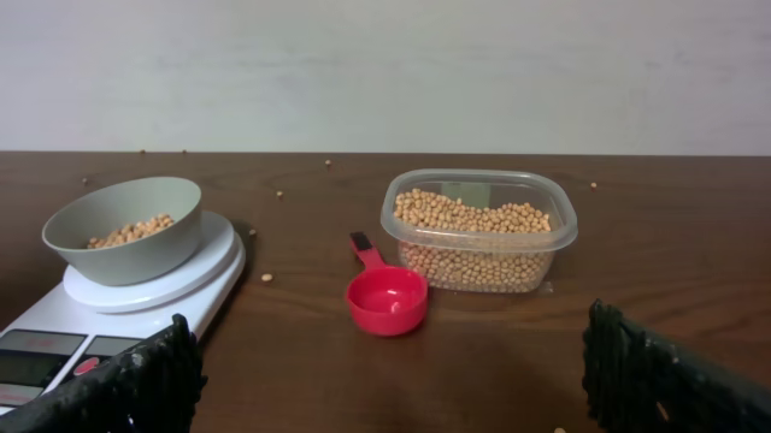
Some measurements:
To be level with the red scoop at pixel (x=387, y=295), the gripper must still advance 0.204 m.
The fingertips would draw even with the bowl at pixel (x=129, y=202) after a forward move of 0.271 m.
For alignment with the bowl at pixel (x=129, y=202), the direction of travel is left.
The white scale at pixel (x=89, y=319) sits 0.305 m from the camera.
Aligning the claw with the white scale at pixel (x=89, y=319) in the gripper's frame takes 0.231 m left and 0.131 m down.
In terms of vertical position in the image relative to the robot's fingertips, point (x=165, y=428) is further down.
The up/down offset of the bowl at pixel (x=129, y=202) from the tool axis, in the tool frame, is 0.074 m down.
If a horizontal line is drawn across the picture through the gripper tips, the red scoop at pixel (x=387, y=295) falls above it.
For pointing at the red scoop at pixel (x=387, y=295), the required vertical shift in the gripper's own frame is down.
